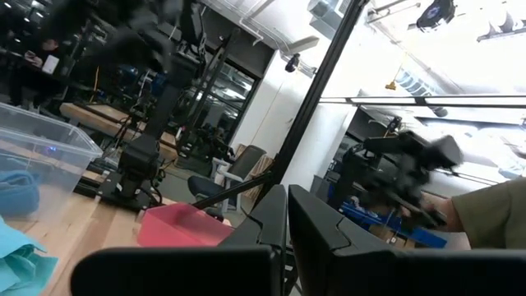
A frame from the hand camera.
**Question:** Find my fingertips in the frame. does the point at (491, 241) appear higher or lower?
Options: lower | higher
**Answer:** lower

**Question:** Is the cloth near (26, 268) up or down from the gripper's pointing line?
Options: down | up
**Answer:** down

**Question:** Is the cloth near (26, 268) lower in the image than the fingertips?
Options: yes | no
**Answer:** yes

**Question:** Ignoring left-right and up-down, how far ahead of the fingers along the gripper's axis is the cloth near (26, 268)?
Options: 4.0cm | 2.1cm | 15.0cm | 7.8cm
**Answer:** 15.0cm

